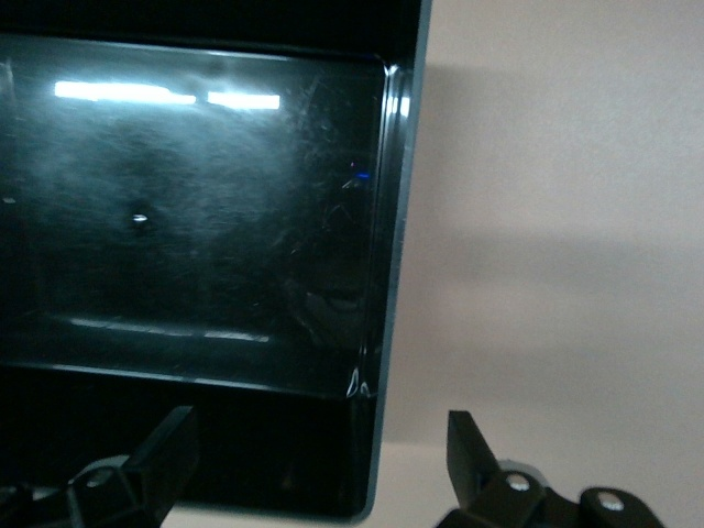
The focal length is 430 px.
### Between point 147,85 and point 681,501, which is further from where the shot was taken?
Point 681,501.

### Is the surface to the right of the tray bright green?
No, it's a pale off-white.

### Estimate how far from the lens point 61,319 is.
About 11.5 inches.

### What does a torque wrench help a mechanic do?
It helps tighten a bolt or nut to a specific torque.

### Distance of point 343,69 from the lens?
About 9.8 inches.

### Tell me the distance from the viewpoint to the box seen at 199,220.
About 10.8 inches.

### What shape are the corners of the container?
The container's visible corners are rounded.

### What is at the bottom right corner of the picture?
It's one of your black gripper fingers, with metal screws in it.

